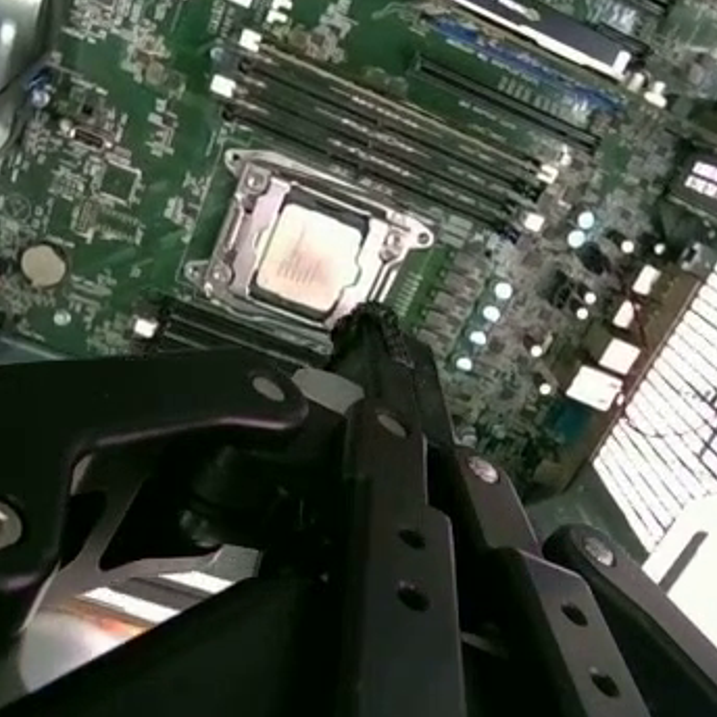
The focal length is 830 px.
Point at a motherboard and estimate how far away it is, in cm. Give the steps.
Location: (294, 126)
Edge pixels: (60, 35), (660, 203)
Span in pixels = √((660 - 60)² + (203 - 35)²) = 623 px
Real span ≈ 28.0 cm
Depth = focal length × real span / span in pixels = 830 × 28.0 / 623 = 37.3 cm
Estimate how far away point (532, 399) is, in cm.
43.0
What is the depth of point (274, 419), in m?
0.11
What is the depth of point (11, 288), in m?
0.40
